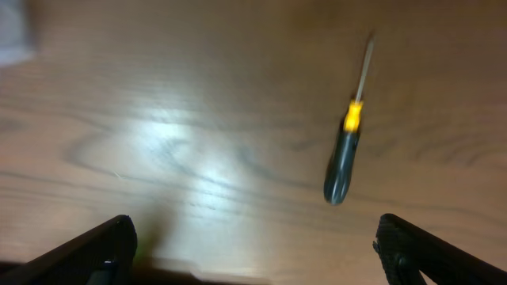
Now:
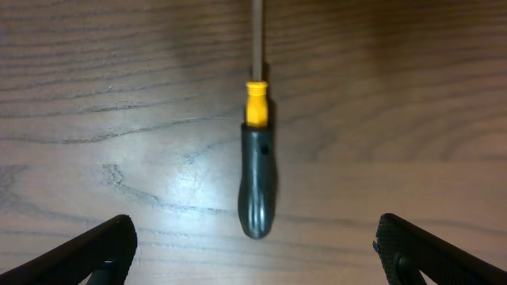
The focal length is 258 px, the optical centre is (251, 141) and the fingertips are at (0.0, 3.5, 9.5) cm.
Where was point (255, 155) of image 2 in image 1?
[345, 150]
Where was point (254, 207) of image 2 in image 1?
[338, 184]
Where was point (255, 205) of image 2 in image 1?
[339, 183]
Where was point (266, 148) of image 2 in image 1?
[354, 146]
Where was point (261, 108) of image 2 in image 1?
[356, 120]
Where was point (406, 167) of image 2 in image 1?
[440, 168]
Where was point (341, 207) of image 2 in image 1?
[390, 191]
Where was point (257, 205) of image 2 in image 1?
[340, 183]
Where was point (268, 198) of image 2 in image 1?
[348, 179]
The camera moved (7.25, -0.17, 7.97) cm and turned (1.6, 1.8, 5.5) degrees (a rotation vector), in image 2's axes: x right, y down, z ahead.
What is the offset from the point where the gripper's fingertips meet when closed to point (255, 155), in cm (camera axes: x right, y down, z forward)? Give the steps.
Same point in image 1: (345, 150)
Lens distortion: small
Corrected for the turn = (345, 150) rotated by (-1.6, -1.8, -5.5) degrees = (337, 148)
Parallax in x = 337 − 255 = 82 px
Pixels from centre = 337 − 251 = 86 px
Depth = (focal length × move right − pixels from centre × move ahead) ÷ parallax = (258 × 7.25 − 86 × 7.97) ÷ 82 = (1870.5 − 685.42) ÷ 82 = 1185.08 ÷ 82 = 14.5 cm
Right of the camera = (x − centre x) × depth ÷ focal length = (255 − 251) × 14.5 ÷ 258 = 0.2 cm
Down from the camera = (y − centre y) × depth ÷ focal length = (155 − 141) × 14.5 ÷ 258 = 0.8 cm
From the fingertips = (right, down, depth) − fingertips = (0.2, 0.8, 14.5) − (0.0, 3.5, 9.5) = (0.2, -2.7, 5.0) cm
Is that point where the fingertips would close? no
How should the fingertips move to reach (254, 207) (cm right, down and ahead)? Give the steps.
Same point in image 1: (338, 184)
Lens distortion: small
Corrected for the turn = (338, 184) rotated by (-1.6, -1.8, -5.5) degrees = (333, 183)
Parallax in x = 333 − 254 = 79 px
Pixels from centre = 333 − 251 = 82 px
Depth = (focal length × move right − pixels from centre × move ahead) ÷ parallax = (258 × 7.25 − 82 × 7.97) ÷ 79 = (1870.5 − 653.54) ÷ 79 = 1216.96 ÷ 79 = 15.4 cm
Right of the camera = (x − centre x) × depth ÷ focal length = (254 − 251) × 15.4 ÷ 258 = 0.2 cm
Down from the camera = (y − centre y) × depth ÷ focal length = (207 − 141) × 15.4 ÷ 258 = 3.9 cm
From the fingertips = (right, down, depth) − fingertips = (0.2, 3.9, 15.4) − (0.0, 3.5, 9.5) = (0.2, 0.4, 5.9) cm
Is that point where the fingertips would close? no
